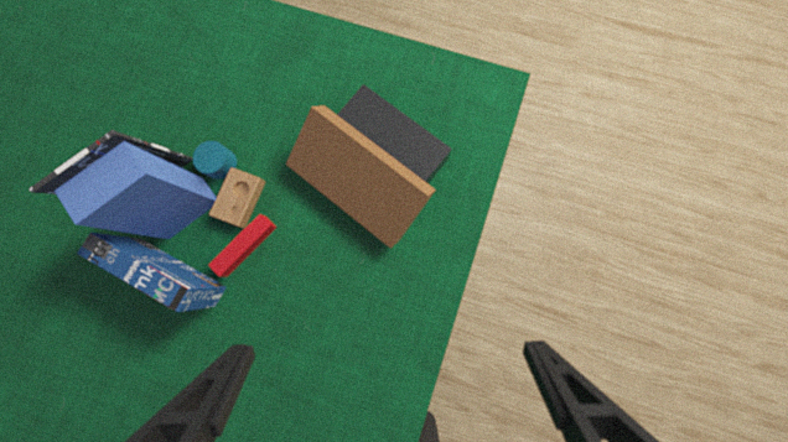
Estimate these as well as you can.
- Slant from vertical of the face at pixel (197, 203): 0°
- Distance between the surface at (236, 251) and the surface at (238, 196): 2.9 inches
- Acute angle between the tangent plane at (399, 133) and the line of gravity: 90°
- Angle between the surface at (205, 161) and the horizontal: 0°
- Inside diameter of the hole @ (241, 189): 0.8 inches
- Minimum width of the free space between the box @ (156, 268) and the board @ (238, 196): 2.7 inches
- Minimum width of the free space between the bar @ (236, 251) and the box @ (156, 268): 0.5 inches
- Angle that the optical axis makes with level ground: 81°
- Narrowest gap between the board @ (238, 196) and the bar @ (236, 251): 0.4 inches
